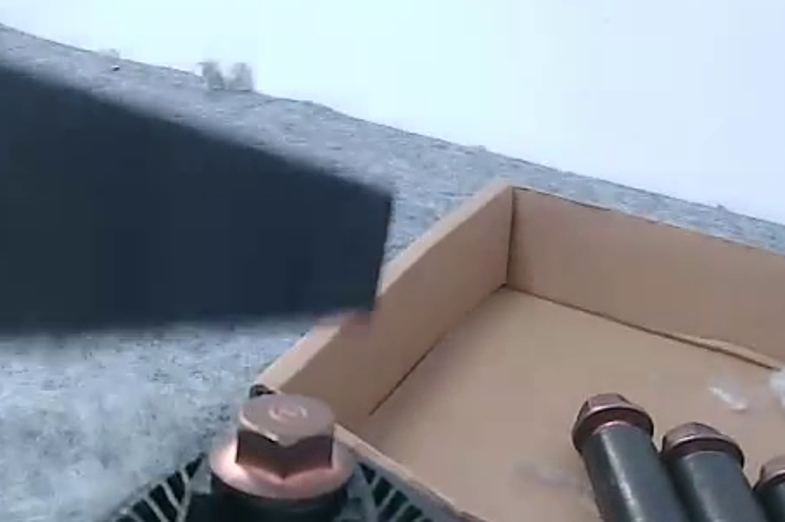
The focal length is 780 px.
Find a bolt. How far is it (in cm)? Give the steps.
Location: (645, 519)
Edge pixels: (604, 520), (677, 492)
Span in the image = √((677 - 604)² + (520 - 492)²) = 78 px
Real span ≈ 1.7 cm
Distance = focal length · real span / span in the image = 780 · 1.7 / 78 = 17.0 cm
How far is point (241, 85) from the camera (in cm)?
46.9
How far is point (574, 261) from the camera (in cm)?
25.9
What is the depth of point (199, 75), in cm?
48.3
